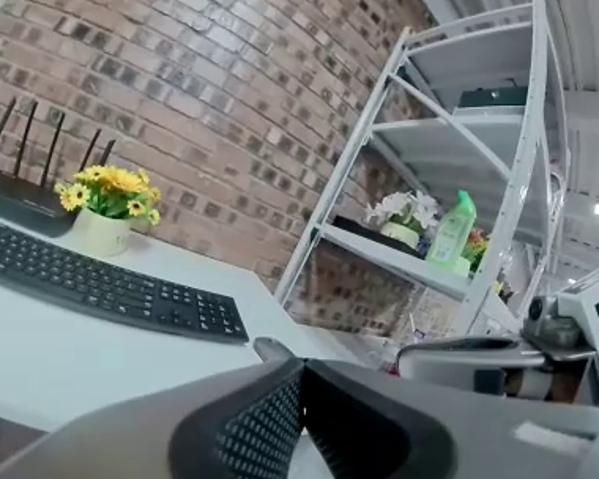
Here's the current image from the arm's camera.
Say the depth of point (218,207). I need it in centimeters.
71.5
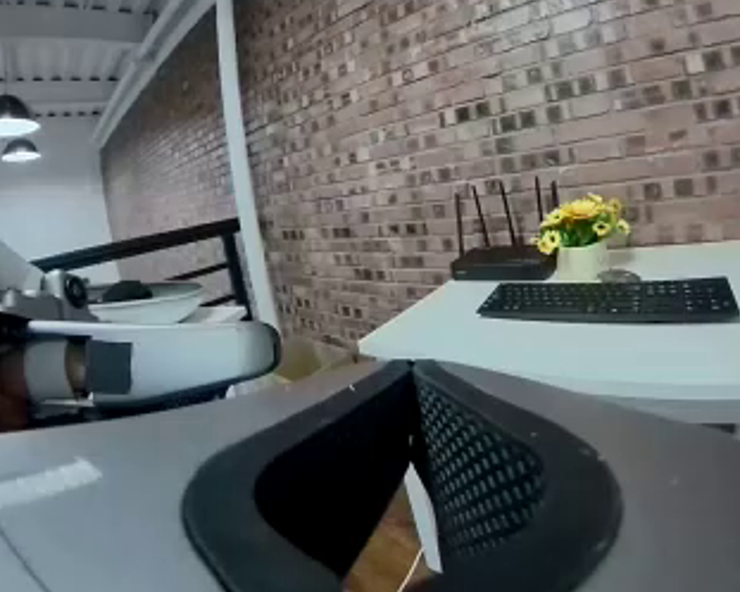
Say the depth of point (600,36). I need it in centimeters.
63.3
